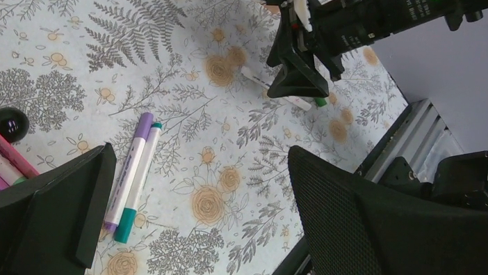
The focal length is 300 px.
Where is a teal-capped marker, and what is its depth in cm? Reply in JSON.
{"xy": [129, 212], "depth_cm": 28.1}
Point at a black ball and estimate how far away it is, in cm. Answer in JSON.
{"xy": [8, 120], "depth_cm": 23.9}
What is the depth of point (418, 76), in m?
0.635
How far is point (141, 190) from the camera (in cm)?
29.3
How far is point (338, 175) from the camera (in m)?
0.099
